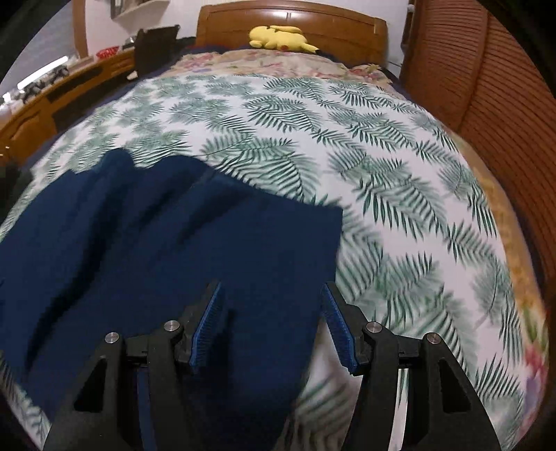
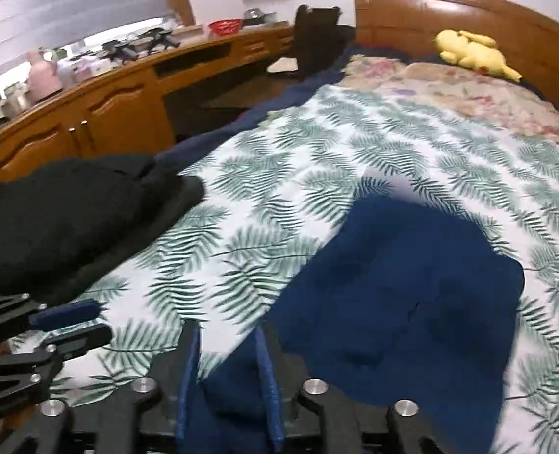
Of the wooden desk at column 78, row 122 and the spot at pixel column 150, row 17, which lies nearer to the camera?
the wooden desk at column 78, row 122
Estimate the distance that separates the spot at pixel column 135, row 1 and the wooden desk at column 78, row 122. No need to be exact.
approx. 104 centimeters
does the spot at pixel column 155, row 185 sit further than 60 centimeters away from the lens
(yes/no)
no
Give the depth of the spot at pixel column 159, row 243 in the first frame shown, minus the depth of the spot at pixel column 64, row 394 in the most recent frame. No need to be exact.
-3 centimeters
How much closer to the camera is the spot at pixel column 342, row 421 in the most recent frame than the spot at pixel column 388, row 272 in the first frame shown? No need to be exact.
14 centimeters
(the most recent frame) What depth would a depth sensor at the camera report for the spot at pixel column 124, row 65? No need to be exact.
approx. 99 centimeters
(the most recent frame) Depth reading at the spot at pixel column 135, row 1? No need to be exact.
approx. 126 centimeters
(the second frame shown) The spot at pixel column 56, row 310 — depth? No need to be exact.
approx. 17 centimeters
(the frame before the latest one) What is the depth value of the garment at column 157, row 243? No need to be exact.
approx. 19 centimeters
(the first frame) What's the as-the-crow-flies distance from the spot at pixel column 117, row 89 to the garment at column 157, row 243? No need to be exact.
approx. 172 centimeters
